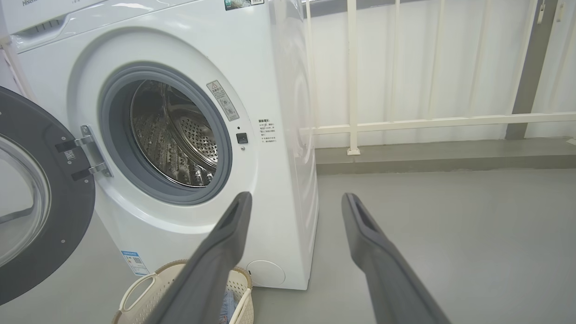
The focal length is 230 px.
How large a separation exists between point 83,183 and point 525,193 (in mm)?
1528

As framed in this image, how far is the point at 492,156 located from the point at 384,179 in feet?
1.71

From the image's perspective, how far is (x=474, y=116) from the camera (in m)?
1.19

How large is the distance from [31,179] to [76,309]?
491mm

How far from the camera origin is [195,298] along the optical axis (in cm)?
5.9

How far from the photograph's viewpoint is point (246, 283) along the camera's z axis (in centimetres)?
55.2

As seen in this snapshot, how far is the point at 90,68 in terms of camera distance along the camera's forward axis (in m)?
0.49

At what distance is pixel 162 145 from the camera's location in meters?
0.83

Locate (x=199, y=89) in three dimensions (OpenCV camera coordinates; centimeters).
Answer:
(-17.5, -14.3, 46.3)

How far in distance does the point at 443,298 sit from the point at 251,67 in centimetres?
70.1

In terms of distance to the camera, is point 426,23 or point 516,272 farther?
point 426,23

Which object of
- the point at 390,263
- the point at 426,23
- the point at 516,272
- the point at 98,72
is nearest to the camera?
the point at 390,263

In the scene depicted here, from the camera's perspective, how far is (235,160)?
1.660ft

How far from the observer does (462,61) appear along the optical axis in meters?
1.12

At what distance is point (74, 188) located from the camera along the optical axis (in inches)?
20.58

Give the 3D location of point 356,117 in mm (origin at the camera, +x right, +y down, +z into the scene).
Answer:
(380, -247, 1297)

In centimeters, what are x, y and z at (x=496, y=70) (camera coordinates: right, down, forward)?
(100.7, -44.3, 110.1)

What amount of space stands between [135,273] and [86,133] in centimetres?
48.1

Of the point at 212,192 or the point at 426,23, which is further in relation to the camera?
the point at 426,23

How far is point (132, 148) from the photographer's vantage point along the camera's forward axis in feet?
2.02

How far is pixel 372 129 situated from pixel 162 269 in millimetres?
1184

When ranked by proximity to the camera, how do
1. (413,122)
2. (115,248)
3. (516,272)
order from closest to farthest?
1. (516,272)
2. (115,248)
3. (413,122)

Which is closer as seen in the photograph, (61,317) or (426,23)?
(61,317)
